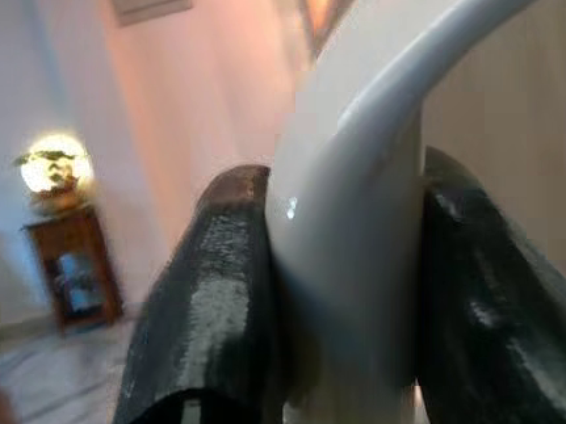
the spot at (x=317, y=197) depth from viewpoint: 61 mm
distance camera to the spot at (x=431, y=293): 65 mm
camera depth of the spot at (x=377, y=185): 60 mm
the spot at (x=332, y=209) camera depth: 61 mm
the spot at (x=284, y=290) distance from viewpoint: 67 mm
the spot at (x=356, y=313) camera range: 67 mm
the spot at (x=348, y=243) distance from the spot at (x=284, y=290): 11 mm
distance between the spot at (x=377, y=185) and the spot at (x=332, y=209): 6 mm
